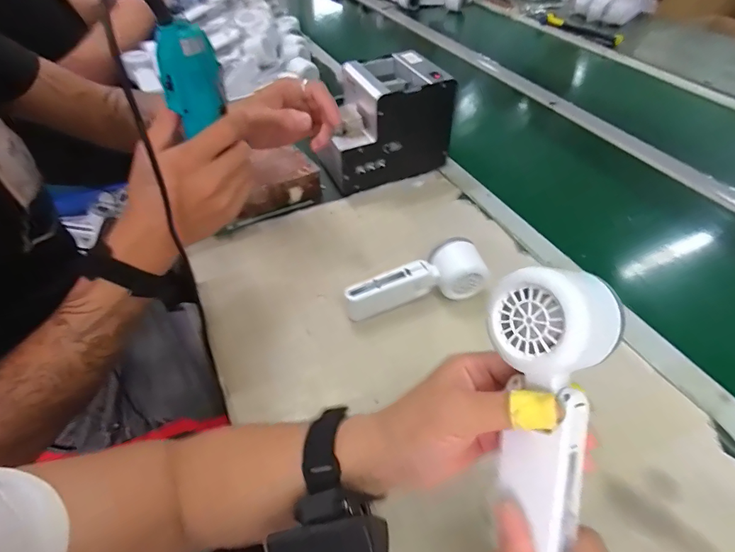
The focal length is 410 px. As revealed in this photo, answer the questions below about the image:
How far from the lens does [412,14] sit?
1251 mm

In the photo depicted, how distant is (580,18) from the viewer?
120.0cm

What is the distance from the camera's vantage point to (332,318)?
1.541 feet

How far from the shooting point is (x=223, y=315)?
46.7cm

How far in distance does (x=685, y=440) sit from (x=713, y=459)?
0.025 m

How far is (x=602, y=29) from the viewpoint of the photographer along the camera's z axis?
1.155 m

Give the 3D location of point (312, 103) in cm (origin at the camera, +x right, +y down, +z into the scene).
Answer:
(-6.3, -19.8, 46.8)

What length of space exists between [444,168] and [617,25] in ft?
3.016

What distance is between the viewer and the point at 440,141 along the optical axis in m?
0.615

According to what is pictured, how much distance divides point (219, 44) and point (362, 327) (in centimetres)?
75.8

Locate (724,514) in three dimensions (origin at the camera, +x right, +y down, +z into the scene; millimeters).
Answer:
(286, 191, 327)

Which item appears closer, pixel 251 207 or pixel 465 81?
pixel 251 207

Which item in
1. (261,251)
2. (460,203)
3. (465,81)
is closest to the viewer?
(261,251)

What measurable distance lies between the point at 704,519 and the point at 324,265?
0.436 meters

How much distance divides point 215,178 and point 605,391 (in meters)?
0.407

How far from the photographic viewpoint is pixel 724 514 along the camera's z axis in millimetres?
327

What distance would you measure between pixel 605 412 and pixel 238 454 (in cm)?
31.6

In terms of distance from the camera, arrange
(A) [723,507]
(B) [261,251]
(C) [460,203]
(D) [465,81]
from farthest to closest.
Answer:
1. (D) [465,81]
2. (C) [460,203]
3. (B) [261,251]
4. (A) [723,507]

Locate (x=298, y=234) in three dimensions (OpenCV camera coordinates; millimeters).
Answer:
(-95, -57, 563)

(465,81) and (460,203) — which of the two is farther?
(465,81)

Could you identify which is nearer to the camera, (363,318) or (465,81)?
(363,318)

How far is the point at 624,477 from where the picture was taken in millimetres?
345

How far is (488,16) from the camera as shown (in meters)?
1.294
